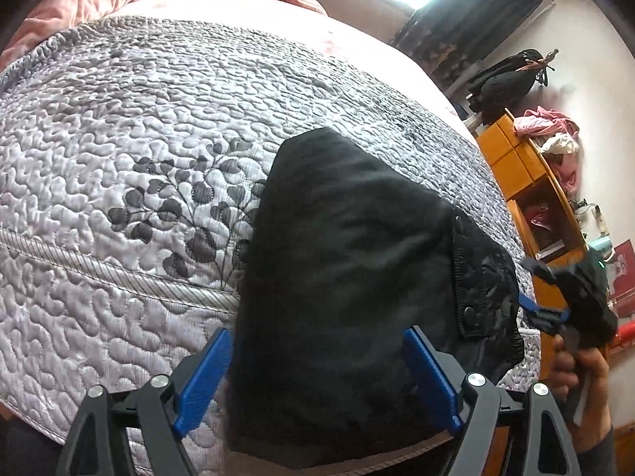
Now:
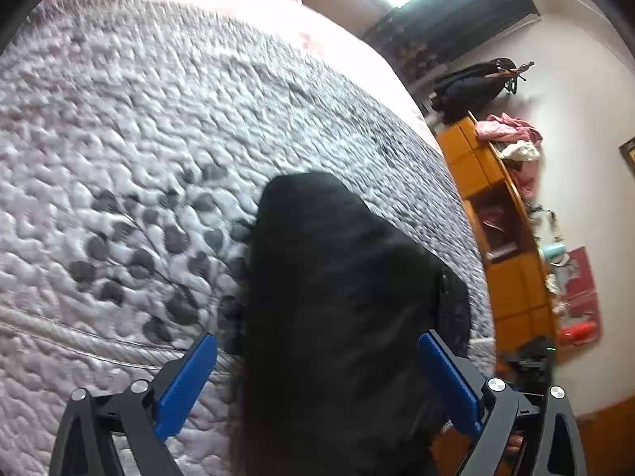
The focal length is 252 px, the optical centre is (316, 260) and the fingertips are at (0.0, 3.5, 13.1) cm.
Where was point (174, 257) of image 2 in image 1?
[199, 206]
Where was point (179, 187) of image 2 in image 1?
[209, 155]
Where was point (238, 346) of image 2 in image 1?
[249, 287]
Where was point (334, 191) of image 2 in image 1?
[341, 144]
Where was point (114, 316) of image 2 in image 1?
[140, 252]
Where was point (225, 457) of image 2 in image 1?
[221, 403]
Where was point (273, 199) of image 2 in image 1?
[282, 156]
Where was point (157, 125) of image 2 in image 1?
[191, 112]
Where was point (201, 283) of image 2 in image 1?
[221, 227]
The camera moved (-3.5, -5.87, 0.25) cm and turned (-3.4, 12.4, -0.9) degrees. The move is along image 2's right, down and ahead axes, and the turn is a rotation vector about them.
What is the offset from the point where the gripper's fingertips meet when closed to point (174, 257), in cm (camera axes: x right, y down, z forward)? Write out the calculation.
In image 1: (199, 206)
Lens distortion: too large to triangulate
Depth by eye ≈ 16.9 cm
Right of the camera ≈ -10.8 cm
Down from the camera ≈ -0.2 cm
Offset = (right, down, depth) − fingertips = (-10.8, -0.2, 16.9) − (0.0, 3.5, 13.1) = (-10.8, -3.7, 3.8) cm
Between the fingers? no
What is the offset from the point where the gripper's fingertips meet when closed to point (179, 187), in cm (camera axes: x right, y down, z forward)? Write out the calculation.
In image 1: (209, 155)
Lens distortion: too large to triangulate
Depth by eye ≈ 18.5 cm
Right of the camera ≈ -11.7 cm
Down from the camera ≈ -6.2 cm
Offset = (right, down, depth) − fingertips = (-11.7, -6.2, 18.5) − (0.0, 3.5, 13.1) = (-11.7, -9.7, 5.4) cm
Between the fingers? no
